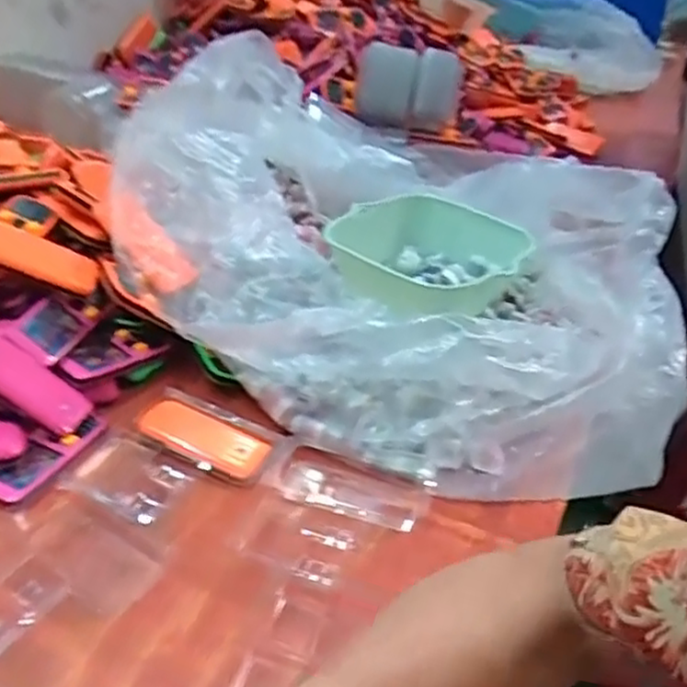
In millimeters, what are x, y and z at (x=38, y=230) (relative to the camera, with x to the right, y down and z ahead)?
(-274, -101, 637)

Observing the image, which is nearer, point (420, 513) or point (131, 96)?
point (420, 513)

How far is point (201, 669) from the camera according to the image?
41.7 cm

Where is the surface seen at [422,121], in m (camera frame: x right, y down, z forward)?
(0.111, -0.311, 1.008)

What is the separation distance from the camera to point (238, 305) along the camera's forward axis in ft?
2.08

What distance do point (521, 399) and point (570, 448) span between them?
0.06 m

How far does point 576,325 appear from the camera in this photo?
71.1 centimetres

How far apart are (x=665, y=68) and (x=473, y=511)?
1463mm

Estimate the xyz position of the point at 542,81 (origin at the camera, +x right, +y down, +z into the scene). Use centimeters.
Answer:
(40.5, -53.5, 147.1)

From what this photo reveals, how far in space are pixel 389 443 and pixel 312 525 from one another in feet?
0.30

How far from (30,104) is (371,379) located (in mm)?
772

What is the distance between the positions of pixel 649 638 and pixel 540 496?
0.30 metres

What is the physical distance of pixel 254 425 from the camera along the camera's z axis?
23.14 inches

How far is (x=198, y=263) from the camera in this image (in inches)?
25.67

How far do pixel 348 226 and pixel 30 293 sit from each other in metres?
0.30

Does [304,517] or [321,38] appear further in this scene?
[321,38]

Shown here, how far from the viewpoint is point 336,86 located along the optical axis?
0.98 metres

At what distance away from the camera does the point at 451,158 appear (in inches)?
36.20

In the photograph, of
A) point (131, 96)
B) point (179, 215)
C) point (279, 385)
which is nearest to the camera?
point (279, 385)

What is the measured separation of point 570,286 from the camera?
715 millimetres

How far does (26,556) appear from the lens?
47.5 centimetres

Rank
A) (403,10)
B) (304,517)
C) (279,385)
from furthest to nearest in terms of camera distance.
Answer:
(403,10)
(279,385)
(304,517)

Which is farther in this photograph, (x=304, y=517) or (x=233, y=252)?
(x=233, y=252)
